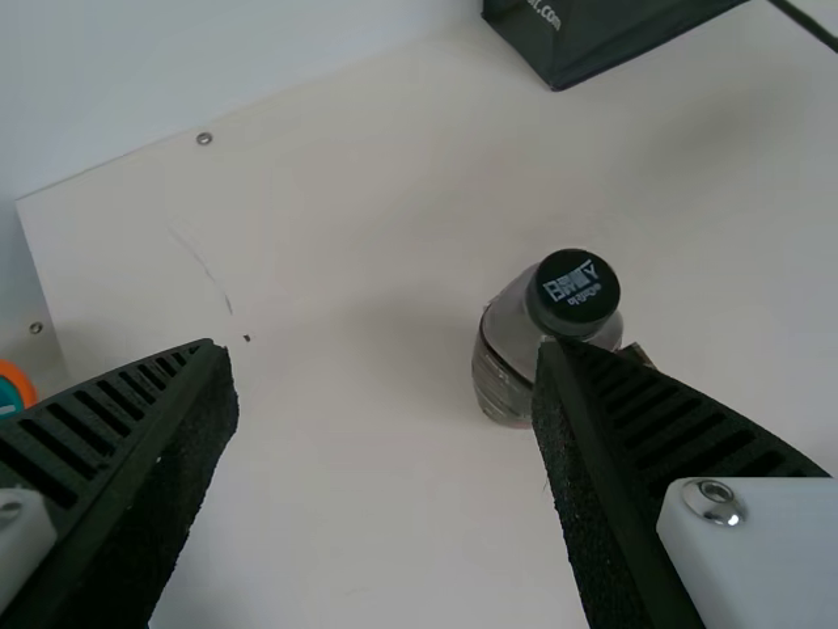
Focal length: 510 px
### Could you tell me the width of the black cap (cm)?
4.2cm

